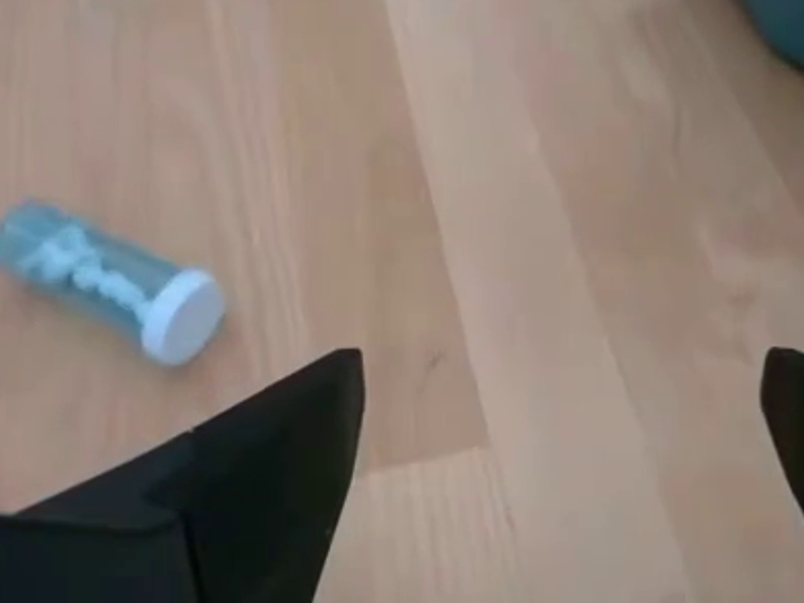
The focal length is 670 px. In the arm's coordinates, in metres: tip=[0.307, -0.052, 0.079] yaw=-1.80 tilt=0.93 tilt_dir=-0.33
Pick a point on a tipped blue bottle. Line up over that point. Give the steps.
Tipped blue bottle: at (107, 282)
Where the gripper would land: (493, 501)
Offset right in the image ≈ -0.110 m
Offset up in the image ≈ 0.050 m
Image right, in the arm's axes = (cos(yaw), sin(yaw)) = (cos(-1.80), sin(-1.80)) = (-0.227, -0.974)
Image up, in the arm's axes = (-sin(yaw), cos(yaw)) = (0.974, -0.227)
Move = offset right * image right + offset up * image up = -0.110 * (-0.227, -0.974) + 0.050 * (0.974, -0.227) = (0.074, 0.096) m
Target = tip + move = (0.307, -0.052) + (0.074, 0.096) = (0.381, 0.044) m
Length of the move = sqrt(0.074^2 + 0.096^2) = 0.121 m
Already lined up (within 0.02 m)? 0.121 >= 0.02, so no
